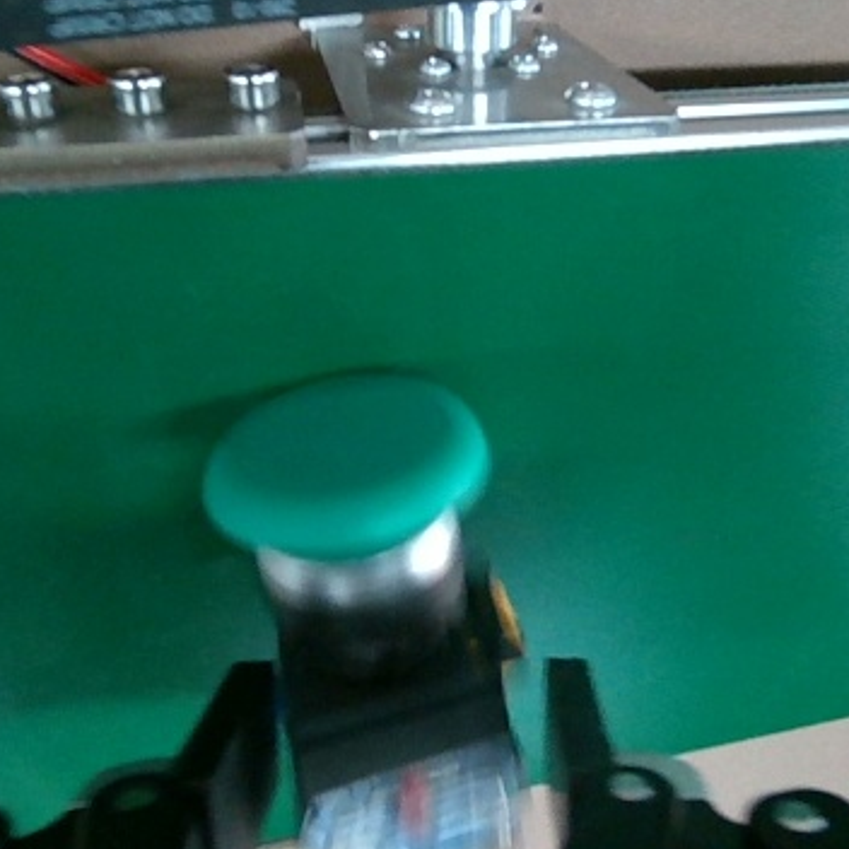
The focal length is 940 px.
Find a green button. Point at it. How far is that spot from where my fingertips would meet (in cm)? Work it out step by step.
Where the fingertips would meet: at (412, 711), depth ≈ 16.4 cm
Green button: at (336, 469), depth ≈ 13.1 cm
Ahead = object depth - fingertip depth = 13.1 - 16.4 = -3.3 cm
Right of the fingertips ≈ -0.9 cm
Down from the fingertips ≈ -4.7 cm
Straight-line distance = √(ahead² + right² + down²) = √((-3.3)² + (-0.9)² + (-4.7)²) = 5.8 cm
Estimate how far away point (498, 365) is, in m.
0.149
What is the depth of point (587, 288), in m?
0.146
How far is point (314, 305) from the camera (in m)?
0.136
